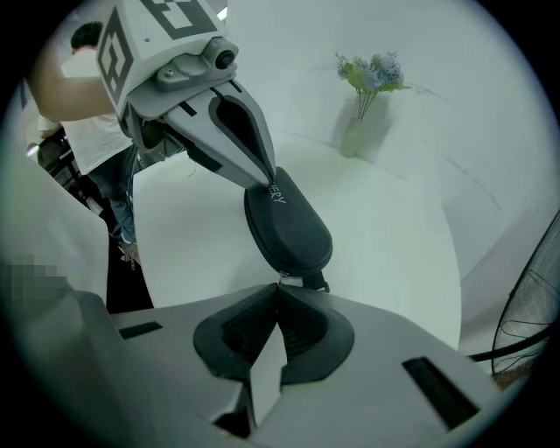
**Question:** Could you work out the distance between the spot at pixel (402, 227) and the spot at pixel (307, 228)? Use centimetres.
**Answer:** The actual distance between the spot at pixel (402, 227) and the spot at pixel (307, 228) is close to 20.5 cm.

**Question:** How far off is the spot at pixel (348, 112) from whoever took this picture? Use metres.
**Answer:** The z-distance from the camera to the spot at pixel (348, 112) is 0.336 m.

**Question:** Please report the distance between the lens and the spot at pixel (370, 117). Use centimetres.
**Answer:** Relative to the camera, the spot at pixel (370, 117) sits at a depth of 30.1 cm.

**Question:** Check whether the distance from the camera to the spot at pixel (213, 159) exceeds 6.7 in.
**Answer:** No.

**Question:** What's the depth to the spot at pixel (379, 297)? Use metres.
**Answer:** In camera coordinates, the spot at pixel (379, 297) has a depth of 0.114 m.

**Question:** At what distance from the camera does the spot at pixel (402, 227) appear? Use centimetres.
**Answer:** The spot at pixel (402, 227) has a depth from the camera of 18.7 cm.

